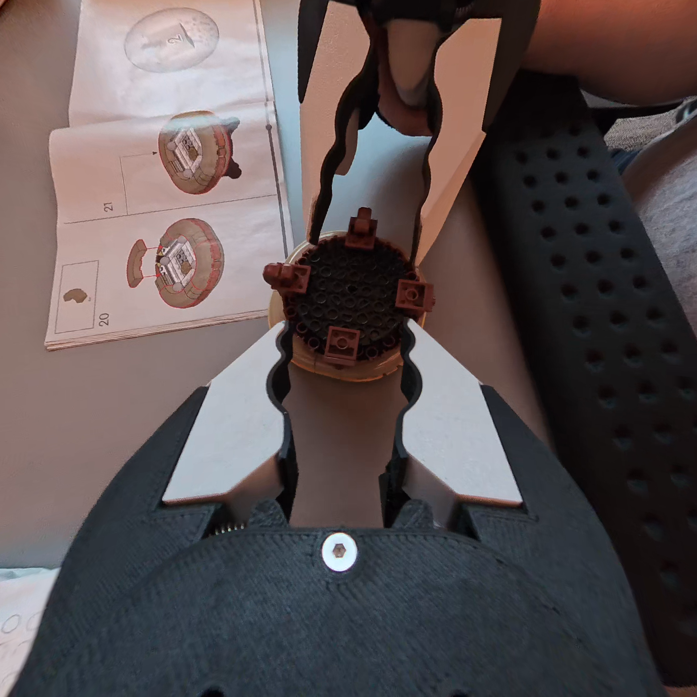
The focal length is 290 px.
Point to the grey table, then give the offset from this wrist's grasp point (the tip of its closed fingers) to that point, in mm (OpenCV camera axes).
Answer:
[113,433], offset (-149, 69, 33)

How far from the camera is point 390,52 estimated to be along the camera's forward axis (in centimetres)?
15.3

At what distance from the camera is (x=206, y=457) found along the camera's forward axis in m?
0.071

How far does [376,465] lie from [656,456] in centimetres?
15.3

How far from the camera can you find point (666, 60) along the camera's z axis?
0.218 meters

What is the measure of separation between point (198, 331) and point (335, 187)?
0.152m

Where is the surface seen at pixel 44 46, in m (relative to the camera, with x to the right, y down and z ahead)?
(-0.287, -0.286, 0.277)

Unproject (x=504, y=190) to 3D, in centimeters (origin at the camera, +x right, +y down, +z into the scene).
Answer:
(11.1, -11.2, 20.8)

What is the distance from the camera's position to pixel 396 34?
5.74 inches

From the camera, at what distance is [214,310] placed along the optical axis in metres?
0.207

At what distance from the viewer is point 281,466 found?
0.072 m

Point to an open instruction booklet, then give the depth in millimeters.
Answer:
(170, 188), 230 millimeters

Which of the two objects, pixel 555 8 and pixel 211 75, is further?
pixel 211 75

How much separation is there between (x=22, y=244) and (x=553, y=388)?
38.9cm

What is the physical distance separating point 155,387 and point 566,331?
26.4cm

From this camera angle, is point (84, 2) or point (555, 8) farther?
point (84, 2)

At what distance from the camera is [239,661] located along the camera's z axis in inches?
1.55

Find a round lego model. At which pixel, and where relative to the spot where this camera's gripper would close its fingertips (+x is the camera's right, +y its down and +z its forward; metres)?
(350,298), offset (0.002, -0.012, -0.001)

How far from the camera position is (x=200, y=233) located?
0.223m

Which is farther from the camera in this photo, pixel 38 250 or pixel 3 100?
pixel 3 100
